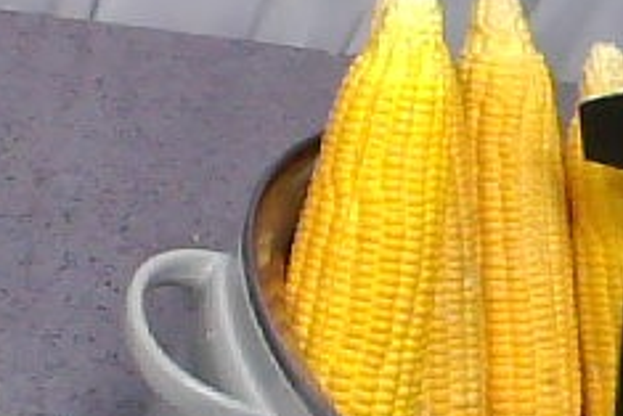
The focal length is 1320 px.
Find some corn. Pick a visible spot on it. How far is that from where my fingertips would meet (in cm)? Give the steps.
Where the fingertips would meet: pixel (300, 353), depth ≈ 12.0 cm
Corn: pixel (526, 287), depth ≈ 48.6 cm
Forward = object depth - fingertip depth = 48.6 - 12.0 = 36.6 cm
Right of the fingertips ≈ 8.4 cm
Down from the fingertips ≈ 6.7 cm
Straight-line distance = √(forward² + right² + down²) = √(36.6² + 8.4² + 6.7²) = 38.1 cm
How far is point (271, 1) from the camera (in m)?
0.854
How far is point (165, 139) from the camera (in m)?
0.719
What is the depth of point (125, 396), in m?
0.540
